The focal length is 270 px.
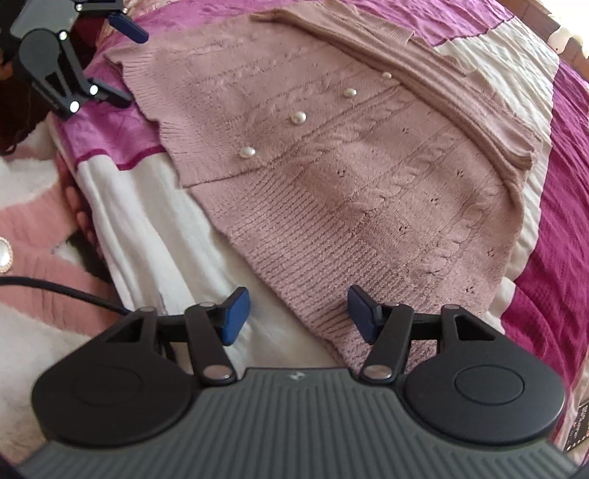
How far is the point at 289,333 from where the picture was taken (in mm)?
158

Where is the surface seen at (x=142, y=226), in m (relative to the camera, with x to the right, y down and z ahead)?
(-0.110, -0.001, 0.171)

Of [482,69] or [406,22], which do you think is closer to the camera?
[482,69]

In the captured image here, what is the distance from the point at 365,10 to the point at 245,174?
0.508 m

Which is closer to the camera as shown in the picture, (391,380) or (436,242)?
(391,380)

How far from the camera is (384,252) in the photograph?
18.6 cm

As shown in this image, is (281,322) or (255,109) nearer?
(281,322)

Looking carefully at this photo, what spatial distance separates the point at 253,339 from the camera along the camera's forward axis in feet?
0.508

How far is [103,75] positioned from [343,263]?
371 millimetres

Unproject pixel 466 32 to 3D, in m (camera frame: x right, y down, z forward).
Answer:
(0.468, -0.546, 0.508)

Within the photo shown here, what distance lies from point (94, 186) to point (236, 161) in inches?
4.76

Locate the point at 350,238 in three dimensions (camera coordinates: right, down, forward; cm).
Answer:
(3.7, 0.7, 19.1)

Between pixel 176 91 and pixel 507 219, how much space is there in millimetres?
354

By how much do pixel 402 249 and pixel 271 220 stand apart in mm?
97

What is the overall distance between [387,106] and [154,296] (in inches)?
10.75

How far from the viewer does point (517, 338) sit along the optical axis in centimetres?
16.0

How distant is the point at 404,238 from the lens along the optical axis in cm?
19.4

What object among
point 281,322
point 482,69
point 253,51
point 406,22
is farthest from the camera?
point 406,22

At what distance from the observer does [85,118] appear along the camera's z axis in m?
0.207

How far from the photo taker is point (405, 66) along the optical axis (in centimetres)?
27.8

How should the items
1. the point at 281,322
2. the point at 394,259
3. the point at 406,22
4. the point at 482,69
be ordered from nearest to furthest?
1. the point at 281,322
2. the point at 394,259
3. the point at 482,69
4. the point at 406,22

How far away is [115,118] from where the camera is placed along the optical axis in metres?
0.215

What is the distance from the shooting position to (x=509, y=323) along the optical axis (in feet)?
0.553
